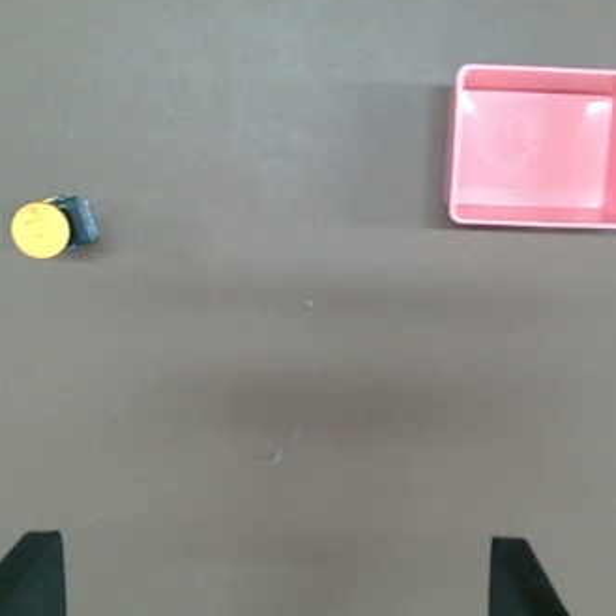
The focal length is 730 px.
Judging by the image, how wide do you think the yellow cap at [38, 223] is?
0.040 metres
